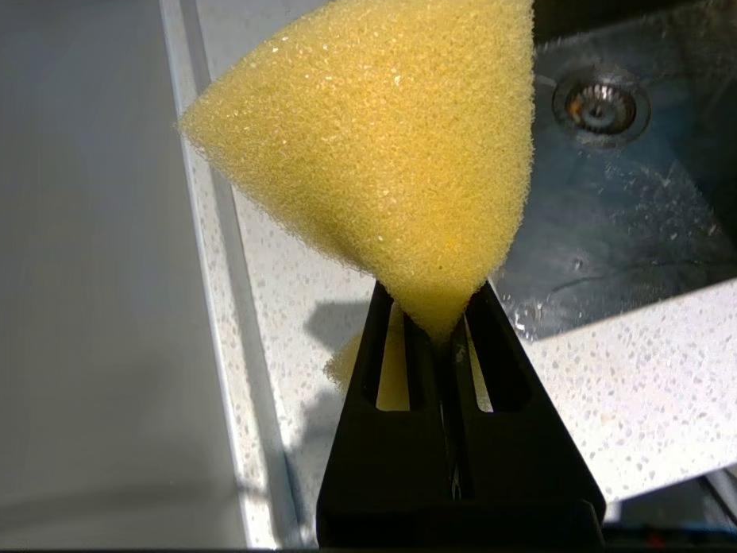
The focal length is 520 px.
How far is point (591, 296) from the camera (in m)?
0.559
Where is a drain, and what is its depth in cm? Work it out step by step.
Position in the image: (599, 101)
Opposite edges: (553, 100), (650, 110)
Apparent span = √((650 − 553)² + (110 − 100)²) = 98 px
Physical span ≈ 11.7 cm
Distance = focal length × physical span / apparent span = 520 × 11.7 / 98 = 62.1 cm
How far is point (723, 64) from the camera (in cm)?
63.9
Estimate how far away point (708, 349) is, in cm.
31.2
